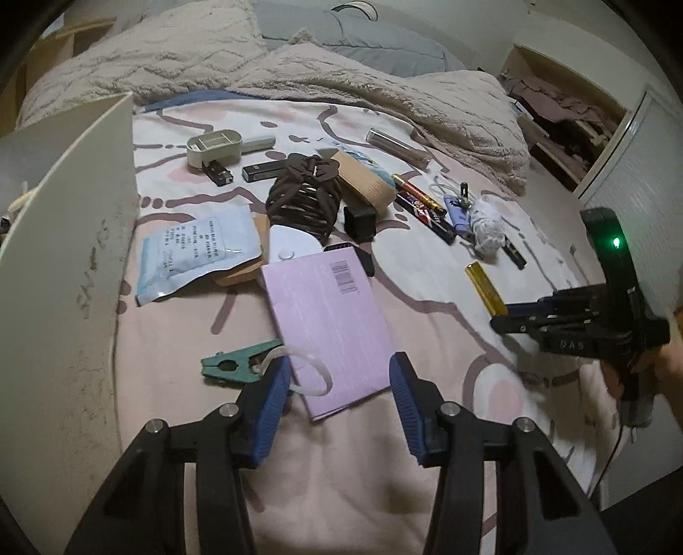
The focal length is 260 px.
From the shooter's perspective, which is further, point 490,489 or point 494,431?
point 490,489

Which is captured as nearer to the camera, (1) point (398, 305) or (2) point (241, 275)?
(2) point (241, 275)

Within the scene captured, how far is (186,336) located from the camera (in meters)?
0.141

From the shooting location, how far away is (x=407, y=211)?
0.906 feet

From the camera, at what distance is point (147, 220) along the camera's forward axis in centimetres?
18.2

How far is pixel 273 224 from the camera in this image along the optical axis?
196 mm

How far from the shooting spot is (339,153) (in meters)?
0.248

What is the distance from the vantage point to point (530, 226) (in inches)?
14.85

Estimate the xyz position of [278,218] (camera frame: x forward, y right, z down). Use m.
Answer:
(0.200, -0.048, -0.060)

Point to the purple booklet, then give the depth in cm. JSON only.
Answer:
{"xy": [327, 325], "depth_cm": 15.3}

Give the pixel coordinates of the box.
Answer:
(64, 239)

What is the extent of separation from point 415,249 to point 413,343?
0.328 ft

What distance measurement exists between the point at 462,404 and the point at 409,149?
0.355m

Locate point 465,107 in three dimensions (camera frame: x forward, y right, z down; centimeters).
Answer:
(42.0, 28.0, -40.8)

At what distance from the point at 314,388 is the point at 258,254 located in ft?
0.294

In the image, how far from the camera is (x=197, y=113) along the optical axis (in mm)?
282

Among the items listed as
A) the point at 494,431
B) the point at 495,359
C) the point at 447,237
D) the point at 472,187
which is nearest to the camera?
the point at 494,431

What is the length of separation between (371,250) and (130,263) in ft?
0.665

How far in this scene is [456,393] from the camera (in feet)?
0.535
